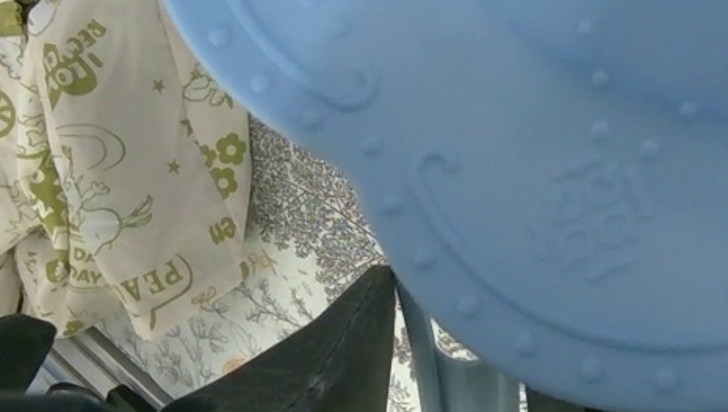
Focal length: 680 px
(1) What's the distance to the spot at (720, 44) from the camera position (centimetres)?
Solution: 6.2
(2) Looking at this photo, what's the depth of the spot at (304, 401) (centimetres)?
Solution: 7.5
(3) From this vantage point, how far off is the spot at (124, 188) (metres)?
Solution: 0.349
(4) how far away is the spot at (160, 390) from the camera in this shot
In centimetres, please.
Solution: 50.1
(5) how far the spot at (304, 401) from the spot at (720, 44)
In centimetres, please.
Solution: 5.7
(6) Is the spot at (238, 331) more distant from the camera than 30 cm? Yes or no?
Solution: yes
